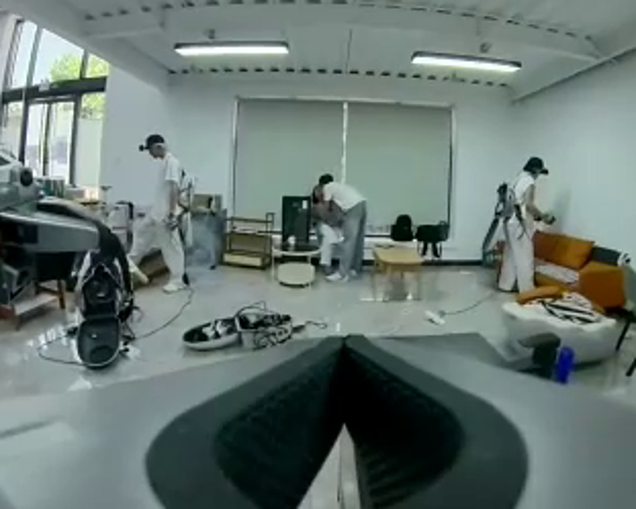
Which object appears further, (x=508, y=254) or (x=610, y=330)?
(x=508, y=254)

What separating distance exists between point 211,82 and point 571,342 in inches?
226.74

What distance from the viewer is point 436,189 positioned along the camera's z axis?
4883mm

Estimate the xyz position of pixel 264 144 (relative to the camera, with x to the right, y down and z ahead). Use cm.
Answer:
(-90.9, -180.2, 487.8)

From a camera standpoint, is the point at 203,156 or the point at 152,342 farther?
the point at 203,156

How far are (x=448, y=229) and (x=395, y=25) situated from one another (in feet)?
11.661

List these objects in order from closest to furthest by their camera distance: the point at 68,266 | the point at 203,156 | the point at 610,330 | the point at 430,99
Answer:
1. the point at 68,266
2. the point at 610,330
3. the point at 430,99
4. the point at 203,156

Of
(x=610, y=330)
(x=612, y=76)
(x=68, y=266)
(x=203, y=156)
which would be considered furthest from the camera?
(x=203, y=156)

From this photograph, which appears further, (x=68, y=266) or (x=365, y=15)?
(x=365, y=15)

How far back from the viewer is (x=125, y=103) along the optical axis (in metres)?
4.724

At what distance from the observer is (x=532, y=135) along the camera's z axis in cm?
397.3

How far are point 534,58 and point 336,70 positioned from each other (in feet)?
9.659

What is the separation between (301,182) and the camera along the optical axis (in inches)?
196.58

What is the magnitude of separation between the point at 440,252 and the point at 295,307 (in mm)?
2919

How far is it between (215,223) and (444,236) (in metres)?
3.737

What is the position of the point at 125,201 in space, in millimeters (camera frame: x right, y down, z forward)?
(-3414, -811, 5017)

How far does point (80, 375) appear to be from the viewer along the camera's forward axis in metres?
1.903

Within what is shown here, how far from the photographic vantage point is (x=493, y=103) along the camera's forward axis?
14.163 feet

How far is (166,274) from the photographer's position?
4097mm

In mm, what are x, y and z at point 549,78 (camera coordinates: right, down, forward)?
(3234, -2307, 3151)

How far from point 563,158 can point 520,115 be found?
52.45 inches

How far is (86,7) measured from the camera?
2.142 metres

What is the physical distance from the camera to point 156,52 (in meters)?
3.524
